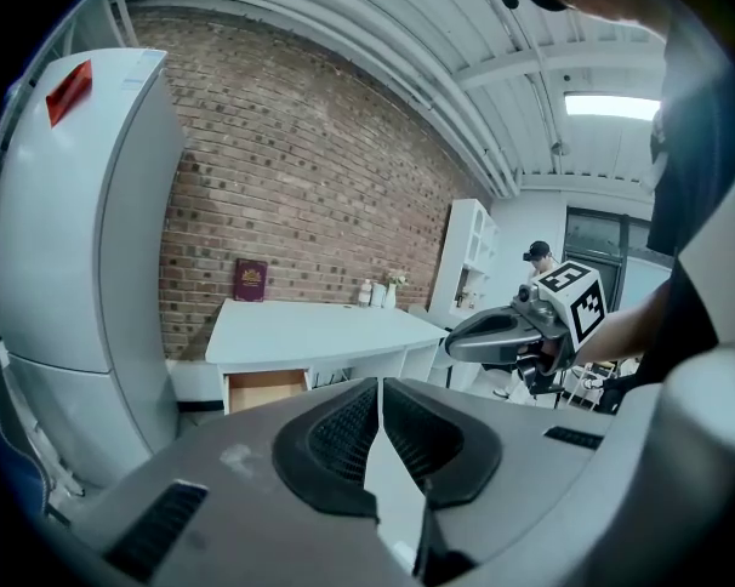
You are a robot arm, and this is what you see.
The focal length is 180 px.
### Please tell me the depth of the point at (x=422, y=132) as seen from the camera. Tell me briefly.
About 1.35 metres.

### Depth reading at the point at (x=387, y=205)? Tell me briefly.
The depth is 1.33 metres.

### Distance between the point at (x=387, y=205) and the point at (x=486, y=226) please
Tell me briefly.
Looks like 1.39 metres.

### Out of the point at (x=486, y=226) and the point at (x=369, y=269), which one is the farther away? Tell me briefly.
Looks like the point at (x=486, y=226).

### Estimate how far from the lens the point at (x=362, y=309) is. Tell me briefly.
Depth: 1.27 metres.

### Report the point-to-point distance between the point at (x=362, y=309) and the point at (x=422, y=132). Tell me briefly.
My estimate is 1.74 metres.

